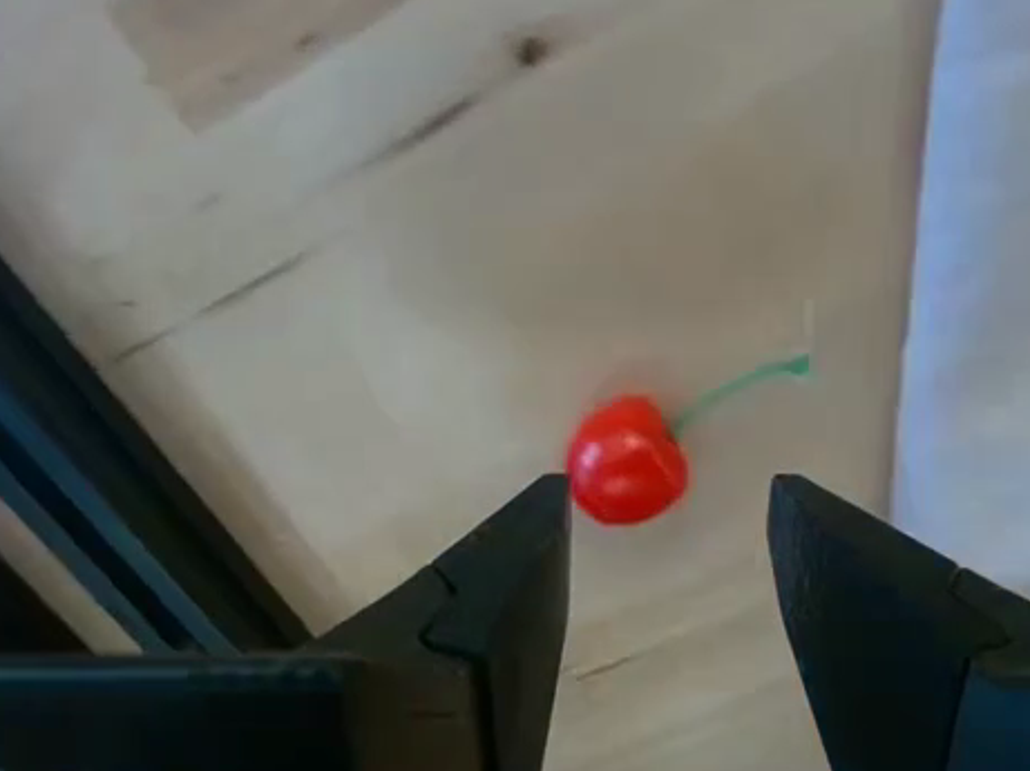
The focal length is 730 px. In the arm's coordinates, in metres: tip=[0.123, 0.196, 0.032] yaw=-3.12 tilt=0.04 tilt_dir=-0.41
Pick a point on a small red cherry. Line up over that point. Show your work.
Small red cherry: at (624, 454)
Spot straight below the gripper: (674, 402)
Offset right in the picture ≈ -0.010 m
Offset up in the picture ≈ -0.006 m
Picture right, in the arm's axes = (cos(yaw), sin(yaw)) = (cos(-3.12), sin(-3.12)) = (-1.000, -0.022)
Picture up, in the arm's axes = (-sin(yaw), cos(yaw)) = (0.022, -1.000)
Move = offset right · picture right + offset up · picture up = -0.010 · (-1.000, -0.022) + (-0.006) · (0.022, -1.000) = (0.010, 0.006) m
Target = tip + move = (0.123, 0.196) + (0.010, 0.006) = (0.133, 0.202) m
Length of the move = √(0.010² + 0.006²) = 0.012 m
Lined up before the move (within 0.02 m)? 0.012 < 0.02, so yes
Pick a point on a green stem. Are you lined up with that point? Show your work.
Green stem: at (794, 367)
Spot straight below the gripper: (674, 402)
Offset right in the picture ≈ 0.026 m
Offset up in the picture ≈ 0.007 m
Picture right, in the arm's axes = (cos(yaw), sin(yaw)) = (cos(-3.12), sin(-3.12)) = (-1.000, -0.022)
Picture up, in the arm's axes = (-sin(yaw), cos(yaw)) = (0.022, -1.000)
Move = offset right · picture right + offset up · picture up = 0.026 · (-1.000, -0.022) + 0.007 · (0.022, -1.000) = (-0.026, -0.008) m
Target = tip + move = (0.123, 0.196) + (-0.026, -0.008) = (0.097, 0.188) m
Length of the move = √((-0.026)² + (-0.008)²) = 0.027 m
Lined up (within 0.02 m)? 0.027 ≥ 0.02, so no
